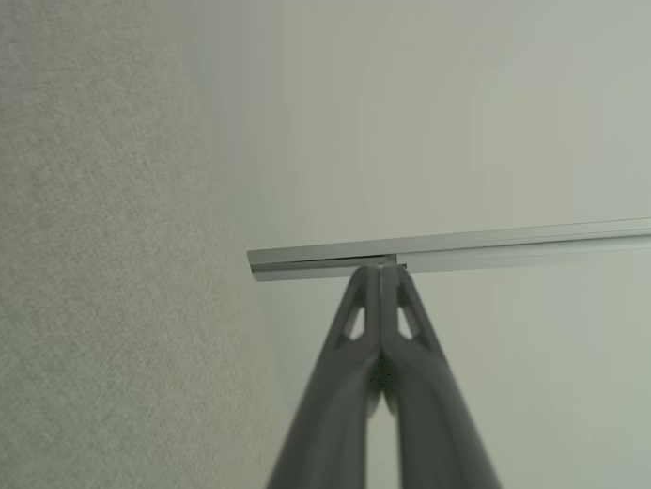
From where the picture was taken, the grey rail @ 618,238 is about 27 in away.
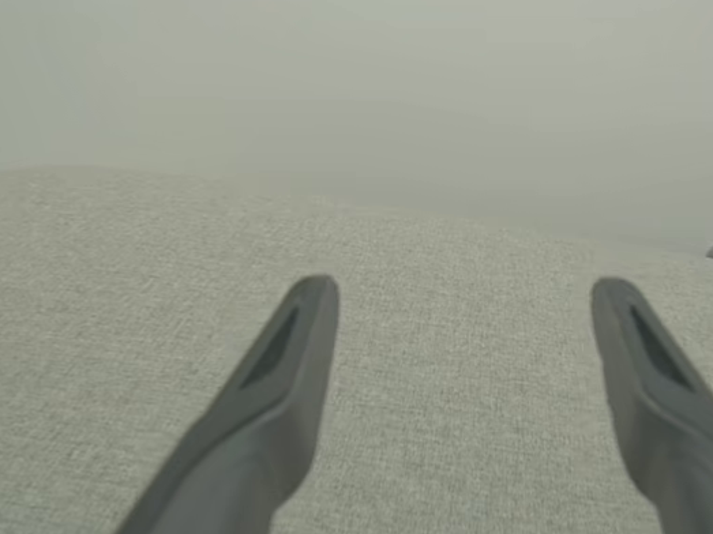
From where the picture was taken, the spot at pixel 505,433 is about 10 in away.
